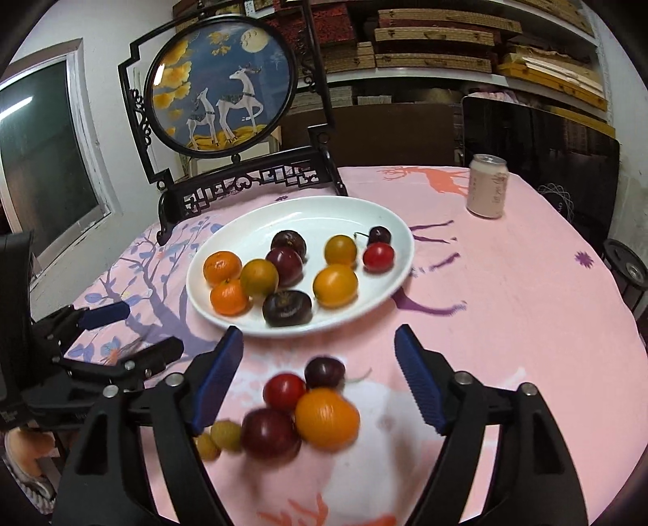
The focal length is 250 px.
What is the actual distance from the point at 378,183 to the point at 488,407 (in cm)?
47.0

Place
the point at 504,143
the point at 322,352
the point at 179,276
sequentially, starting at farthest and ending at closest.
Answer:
the point at 504,143 → the point at 179,276 → the point at 322,352

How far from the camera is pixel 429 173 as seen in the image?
1.595 feet

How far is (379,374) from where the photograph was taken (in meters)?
0.171

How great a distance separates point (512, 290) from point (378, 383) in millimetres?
169

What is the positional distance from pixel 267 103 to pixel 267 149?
0.802 meters

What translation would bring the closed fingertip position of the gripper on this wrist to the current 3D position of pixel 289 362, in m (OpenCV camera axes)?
(-0.027, 0.044, 0.062)

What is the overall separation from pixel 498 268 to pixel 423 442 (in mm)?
204

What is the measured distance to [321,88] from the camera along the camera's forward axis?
378mm

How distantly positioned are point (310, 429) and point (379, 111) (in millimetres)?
1143

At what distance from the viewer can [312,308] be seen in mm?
226

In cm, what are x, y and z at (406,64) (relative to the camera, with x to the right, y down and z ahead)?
(36.4, -85.0, 75.9)

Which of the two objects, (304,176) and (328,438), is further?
(304,176)

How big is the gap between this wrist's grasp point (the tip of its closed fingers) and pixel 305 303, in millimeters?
75

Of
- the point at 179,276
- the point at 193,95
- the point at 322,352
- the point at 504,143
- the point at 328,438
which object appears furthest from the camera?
the point at 504,143

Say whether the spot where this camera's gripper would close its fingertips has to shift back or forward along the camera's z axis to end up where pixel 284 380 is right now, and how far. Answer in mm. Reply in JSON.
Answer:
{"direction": "forward", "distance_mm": 22}

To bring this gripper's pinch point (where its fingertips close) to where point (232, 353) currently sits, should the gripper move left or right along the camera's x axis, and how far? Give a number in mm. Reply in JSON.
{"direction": "left", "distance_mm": 39}

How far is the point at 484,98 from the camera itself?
2.165 feet

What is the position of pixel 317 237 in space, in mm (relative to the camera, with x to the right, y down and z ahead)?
(-4, -35, 329)

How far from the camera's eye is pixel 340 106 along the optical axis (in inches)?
39.24

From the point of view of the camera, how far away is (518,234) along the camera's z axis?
269 mm

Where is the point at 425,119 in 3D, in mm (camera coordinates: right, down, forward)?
(450, -625, 873)

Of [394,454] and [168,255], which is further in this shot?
[168,255]

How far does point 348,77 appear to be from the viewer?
878 millimetres

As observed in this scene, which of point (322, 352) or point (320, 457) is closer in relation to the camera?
point (320, 457)

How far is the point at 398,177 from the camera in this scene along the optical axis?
0.485 m

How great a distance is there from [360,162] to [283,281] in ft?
3.260
